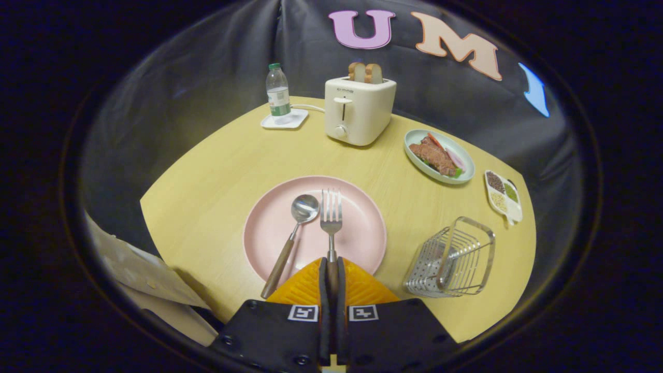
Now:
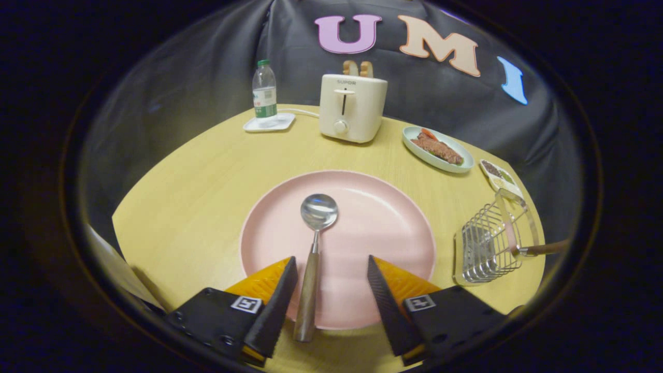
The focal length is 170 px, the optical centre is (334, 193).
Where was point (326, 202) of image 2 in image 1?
[311, 202]
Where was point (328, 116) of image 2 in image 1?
[330, 120]
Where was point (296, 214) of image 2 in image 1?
[288, 210]
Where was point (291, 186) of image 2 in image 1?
[287, 187]
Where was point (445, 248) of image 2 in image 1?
[404, 256]
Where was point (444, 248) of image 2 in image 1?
[403, 256]
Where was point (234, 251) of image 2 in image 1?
[241, 232]
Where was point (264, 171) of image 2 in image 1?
[272, 170]
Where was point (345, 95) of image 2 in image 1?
[343, 104]
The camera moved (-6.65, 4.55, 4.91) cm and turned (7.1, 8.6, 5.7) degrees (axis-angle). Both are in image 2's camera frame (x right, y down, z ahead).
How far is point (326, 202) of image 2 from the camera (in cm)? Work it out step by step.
Match in image 1: (311, 202)
Lens distortion: small
Corrected for the turn = (311, 202) rotated by (-7.1, -8.6, -5.7) degrees = (286, 228)
Disparity in x = 286 − 326 = -40 px
Pixels from centre = 286 − 334 = -48 px
Depth = (focal length × move right − pixels from centre × move ahead) ÷ disparity = (170 × (-6.65) − (-48) × 4.91) ÷ (-40) = (-1130.5 − (-235.68)) ÷ (-40) = -894.82 ÷ (-40) = 22.4 cm
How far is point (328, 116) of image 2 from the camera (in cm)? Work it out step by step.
Match in image 1: (330, 120)
Lens distortion: too large to triangulate
Depth ≈ 33.6 cm
